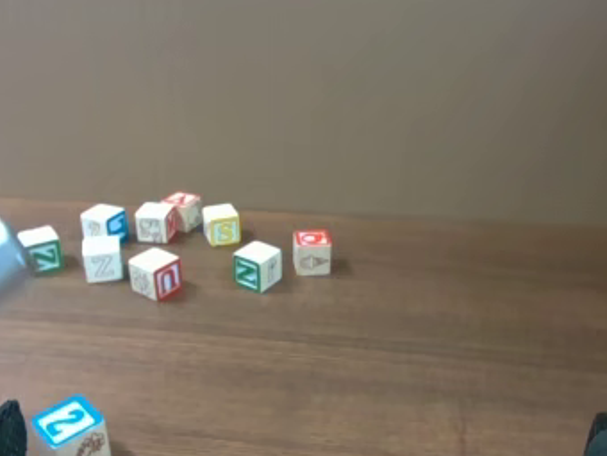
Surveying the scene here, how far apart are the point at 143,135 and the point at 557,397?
0.47 m

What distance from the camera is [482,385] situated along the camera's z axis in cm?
38.7

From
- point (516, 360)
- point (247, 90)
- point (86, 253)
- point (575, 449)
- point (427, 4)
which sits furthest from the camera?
point (247, 90)

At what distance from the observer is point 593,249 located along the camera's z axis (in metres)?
0.57

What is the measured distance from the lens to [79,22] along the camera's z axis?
0.57 meters

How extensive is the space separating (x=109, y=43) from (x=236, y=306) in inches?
12.06

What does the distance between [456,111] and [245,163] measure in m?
0.23

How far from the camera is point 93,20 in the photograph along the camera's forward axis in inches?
22.47

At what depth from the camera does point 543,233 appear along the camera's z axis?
603 millimetres

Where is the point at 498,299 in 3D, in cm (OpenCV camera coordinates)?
(16.4, 6.0, 48.6)

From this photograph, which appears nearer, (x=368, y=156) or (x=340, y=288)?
(x=340, y=288)

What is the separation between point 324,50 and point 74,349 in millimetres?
352

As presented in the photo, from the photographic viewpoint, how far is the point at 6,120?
0.63 m

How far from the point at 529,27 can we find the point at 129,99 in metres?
0.40

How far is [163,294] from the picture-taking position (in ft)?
1.56

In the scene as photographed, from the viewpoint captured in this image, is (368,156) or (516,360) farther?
(368,156)

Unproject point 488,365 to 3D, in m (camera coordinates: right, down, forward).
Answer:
(0.130, 0.097, 0.407)

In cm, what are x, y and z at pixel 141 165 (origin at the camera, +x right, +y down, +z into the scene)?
(-17.7, -6.9, 63.5)

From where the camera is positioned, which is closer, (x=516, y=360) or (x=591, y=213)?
(x=516, y=360)

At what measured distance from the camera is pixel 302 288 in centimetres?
49.5

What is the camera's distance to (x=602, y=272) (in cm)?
53.0

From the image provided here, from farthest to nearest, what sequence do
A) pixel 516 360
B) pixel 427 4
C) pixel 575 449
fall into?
pixel 427 4 → pixel 516 360 → pixel 575 449

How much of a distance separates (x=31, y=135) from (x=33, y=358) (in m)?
0.32
